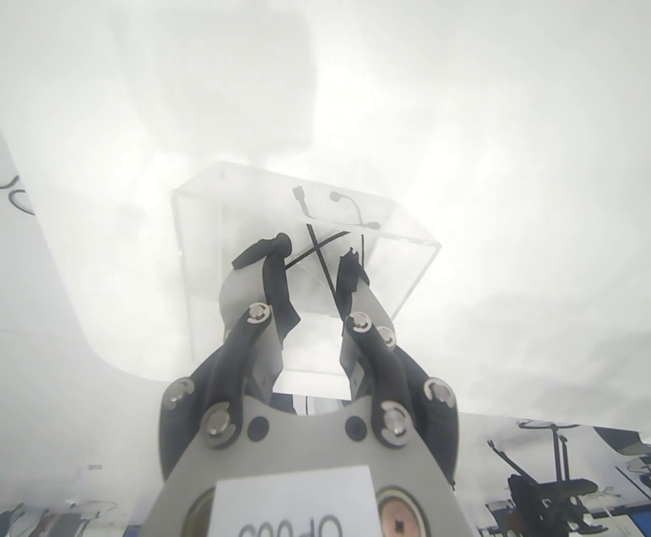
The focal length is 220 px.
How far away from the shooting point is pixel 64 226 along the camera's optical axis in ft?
0.396

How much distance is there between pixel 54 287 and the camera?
158 millimetres

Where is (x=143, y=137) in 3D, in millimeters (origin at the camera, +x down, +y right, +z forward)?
(-57, -74, 100)

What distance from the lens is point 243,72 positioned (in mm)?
89

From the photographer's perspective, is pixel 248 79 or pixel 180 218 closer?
pixel 248 79

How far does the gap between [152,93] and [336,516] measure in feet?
0.474

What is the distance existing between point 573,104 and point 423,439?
149mm

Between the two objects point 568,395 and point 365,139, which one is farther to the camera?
point 568,395

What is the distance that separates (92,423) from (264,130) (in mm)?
2348

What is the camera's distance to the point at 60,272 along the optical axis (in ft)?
0.451

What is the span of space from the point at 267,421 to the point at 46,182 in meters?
0.149

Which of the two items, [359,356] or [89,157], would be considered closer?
[359,356]

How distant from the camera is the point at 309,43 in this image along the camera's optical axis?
3.34 inches

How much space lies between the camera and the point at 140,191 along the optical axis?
11.3 cm

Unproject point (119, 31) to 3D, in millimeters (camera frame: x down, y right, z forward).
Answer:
(-84, -69, 81)

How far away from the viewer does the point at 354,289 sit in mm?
114

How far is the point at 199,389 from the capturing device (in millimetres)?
72

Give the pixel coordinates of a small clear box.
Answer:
(202, 243)
